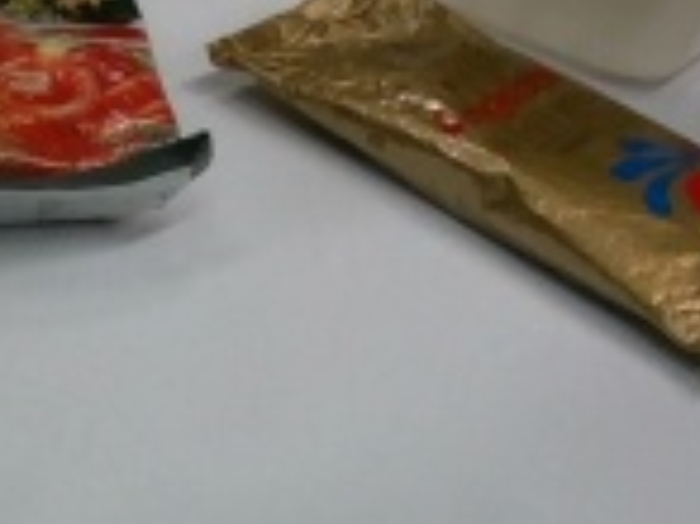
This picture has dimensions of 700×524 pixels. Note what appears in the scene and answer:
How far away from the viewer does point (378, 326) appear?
0.283m

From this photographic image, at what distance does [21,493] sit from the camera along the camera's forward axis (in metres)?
0.211

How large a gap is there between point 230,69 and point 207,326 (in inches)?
4.85

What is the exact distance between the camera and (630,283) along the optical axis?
11.92 inches

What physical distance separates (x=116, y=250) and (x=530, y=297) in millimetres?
118

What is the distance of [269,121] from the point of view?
358mm

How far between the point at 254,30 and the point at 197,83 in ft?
0.091

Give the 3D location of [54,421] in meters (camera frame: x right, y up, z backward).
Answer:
(-0.067, -0.037, -0.229)

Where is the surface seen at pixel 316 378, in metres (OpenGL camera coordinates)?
(-0.009, -0.029, -0.262)

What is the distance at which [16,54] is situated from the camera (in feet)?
0.931

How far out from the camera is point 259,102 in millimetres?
367

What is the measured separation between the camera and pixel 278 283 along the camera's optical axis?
0.288 m

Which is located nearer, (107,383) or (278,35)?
(107,383)

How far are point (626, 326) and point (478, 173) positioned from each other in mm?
59

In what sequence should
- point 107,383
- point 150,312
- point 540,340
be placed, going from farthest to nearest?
1. point 540,340
2. point 150,312
3. point 107,383

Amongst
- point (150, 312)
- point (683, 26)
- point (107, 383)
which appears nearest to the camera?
point (107, 383)

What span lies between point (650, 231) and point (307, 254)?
0.314 ft

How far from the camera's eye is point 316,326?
277mm

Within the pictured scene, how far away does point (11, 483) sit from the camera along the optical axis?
212 millimetres

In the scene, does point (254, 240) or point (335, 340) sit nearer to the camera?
point (335, 340)

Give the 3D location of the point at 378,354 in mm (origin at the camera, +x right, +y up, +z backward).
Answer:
(6, -24, -274)

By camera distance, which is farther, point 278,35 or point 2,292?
point 278,35

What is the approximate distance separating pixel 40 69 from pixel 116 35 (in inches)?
1.75
